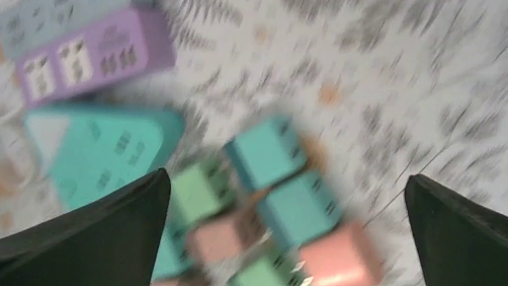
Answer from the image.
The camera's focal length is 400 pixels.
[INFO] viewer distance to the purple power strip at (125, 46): 302 mm
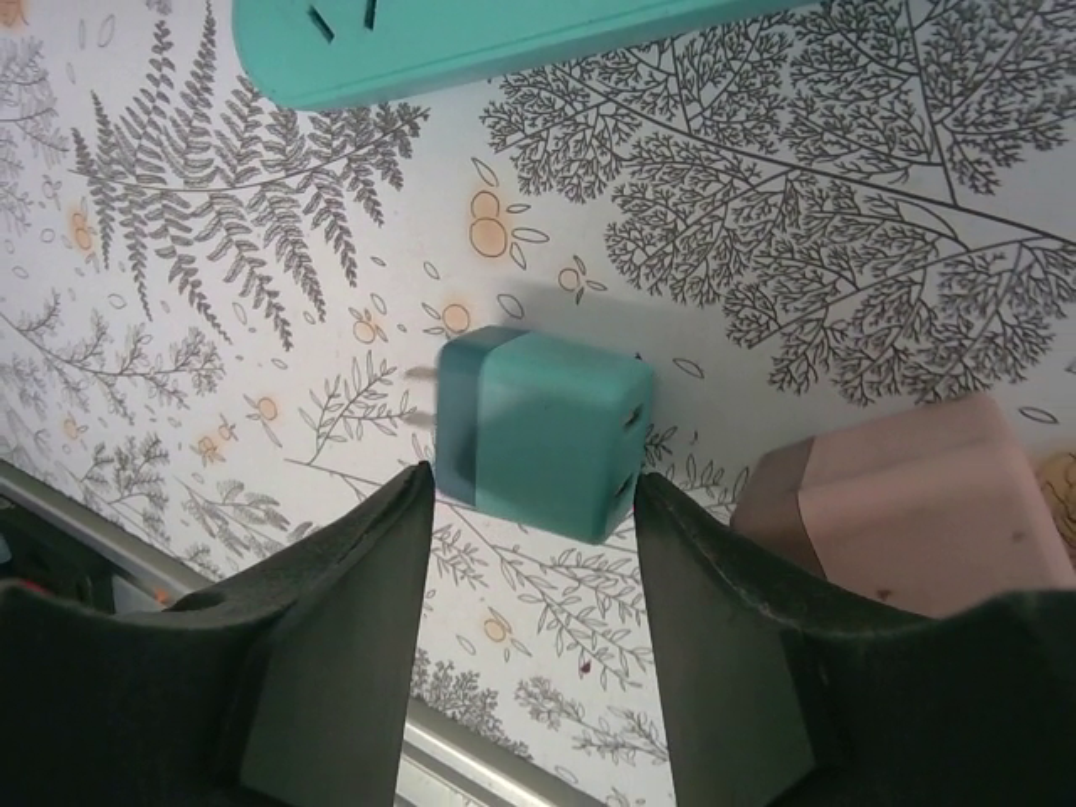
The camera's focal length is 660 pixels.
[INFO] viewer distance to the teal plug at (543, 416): 142 mm
